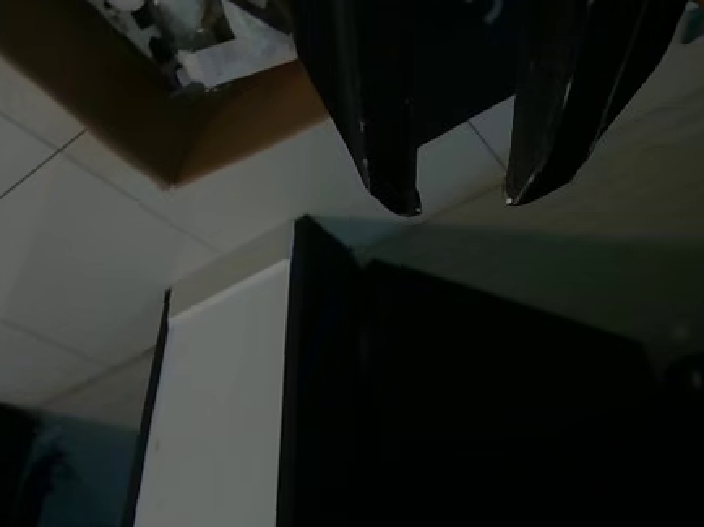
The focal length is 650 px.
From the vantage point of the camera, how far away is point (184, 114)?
882 mm

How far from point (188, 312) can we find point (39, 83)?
583mm

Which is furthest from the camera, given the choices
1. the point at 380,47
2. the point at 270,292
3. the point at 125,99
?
the point at 270,292

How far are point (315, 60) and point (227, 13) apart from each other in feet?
2.375

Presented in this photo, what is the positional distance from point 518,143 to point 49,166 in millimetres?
1061

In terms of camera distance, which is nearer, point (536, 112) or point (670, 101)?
point (536, 112)

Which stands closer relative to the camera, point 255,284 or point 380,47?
point 380,47

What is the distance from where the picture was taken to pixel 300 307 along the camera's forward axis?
102.6 cm

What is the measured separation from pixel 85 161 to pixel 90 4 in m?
0.299

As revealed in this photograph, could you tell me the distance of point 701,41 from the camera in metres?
0.893

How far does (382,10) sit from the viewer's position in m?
0.070

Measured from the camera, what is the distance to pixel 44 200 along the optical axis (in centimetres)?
108.2

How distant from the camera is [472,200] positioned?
114.1 centimetres

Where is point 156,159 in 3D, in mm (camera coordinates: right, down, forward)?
(-238, -127, 809)

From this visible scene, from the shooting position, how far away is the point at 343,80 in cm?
7.8

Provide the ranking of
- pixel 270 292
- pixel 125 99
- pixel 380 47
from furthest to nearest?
pixel 270 292, pixel 125 99, pixel 380 47

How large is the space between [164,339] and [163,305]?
0.302 ft

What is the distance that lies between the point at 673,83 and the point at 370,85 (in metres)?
1.031

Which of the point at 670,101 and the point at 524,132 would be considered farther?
the point at 670,101

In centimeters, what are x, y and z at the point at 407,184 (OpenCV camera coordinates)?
(0.8, -1.1, 9.2)

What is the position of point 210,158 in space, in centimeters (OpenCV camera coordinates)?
(-17.9, -13.4, 83.8)

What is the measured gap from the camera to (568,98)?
3.00 inches

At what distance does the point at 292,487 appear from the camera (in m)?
0.864
